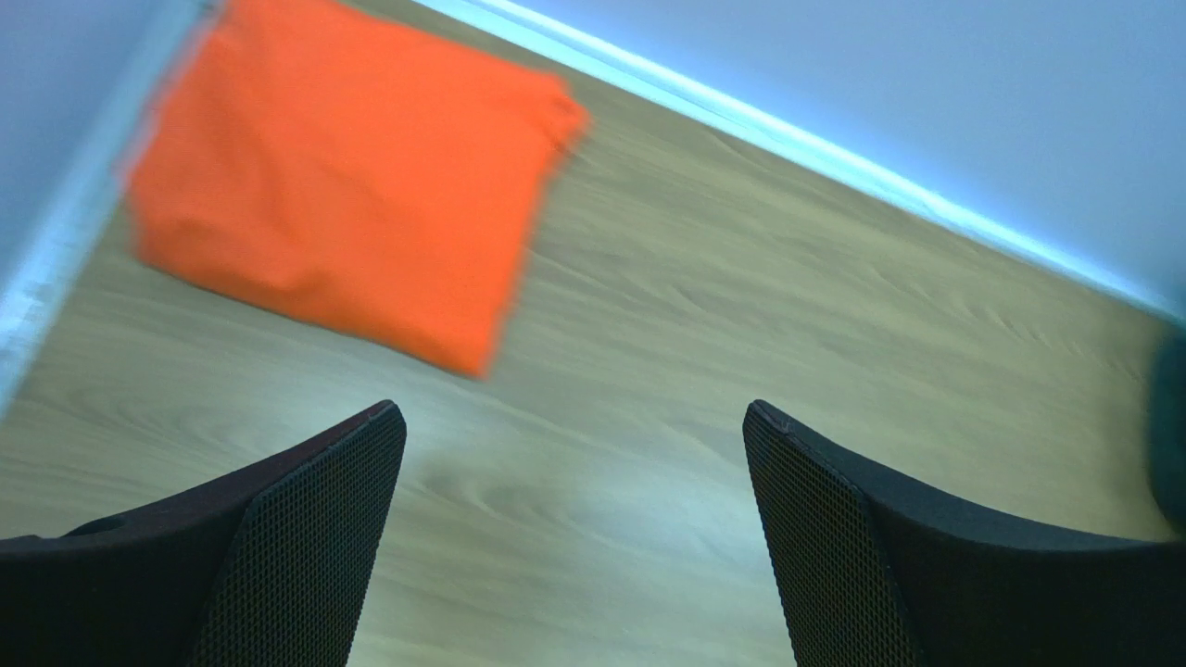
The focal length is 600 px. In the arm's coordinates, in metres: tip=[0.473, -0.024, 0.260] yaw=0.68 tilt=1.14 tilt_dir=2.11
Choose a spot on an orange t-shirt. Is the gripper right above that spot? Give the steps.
Orange t-shirt: pixel (349, 195)
Going straight down, the gripper lands at: (477, 462)
Error right in the picture ≈ -0.086 m
Error up in the picture ≈ 0.159 m
Picture right, in the arm's axes = (cos(yaw), sin(yaw)) = (cos(0.68), sin(0.68)) = (0.778, 0.629)
Picture up, in the arm's axes = (-sin(yaw), cos(yaw)) = (-0.629, 0.778)
Move = error right × picture right + error up × picture up = -0.086 × (0.778, 0.629) + 0.159 × (-0.629, 0.778) = (-0.167, 0.070) m
New position = tip + move = (0.473, -0.024) + (-0.167, 0.070) = (0.306, 0.046) m
Distance to move = √((-0.167)² + 0.070²) = 0.181 m
Lined up (within 0.02 m)? 0.181 ≥ 0.02, so no
